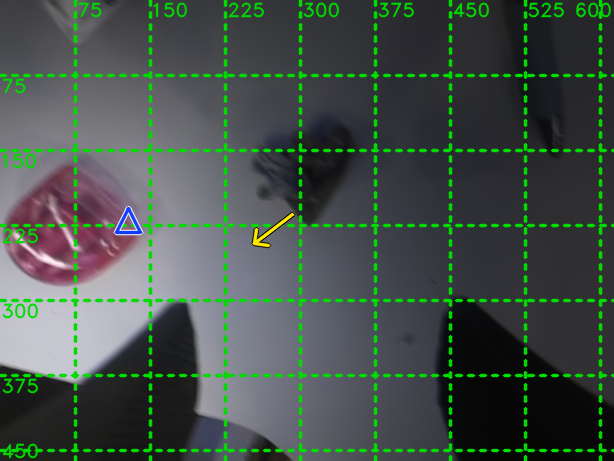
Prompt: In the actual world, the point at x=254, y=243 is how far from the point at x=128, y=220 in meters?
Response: Measured point to point, the point at x=254, y=243 and the point at x=128, y=220 are 0.047 m apart.

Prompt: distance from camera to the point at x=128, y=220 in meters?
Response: The distance between the lens and the point at x=128, y=220 is 0.199 m.

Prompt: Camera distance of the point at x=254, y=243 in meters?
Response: From the look of it, the point at x=254, y=243 is 0.210 m from the camera.

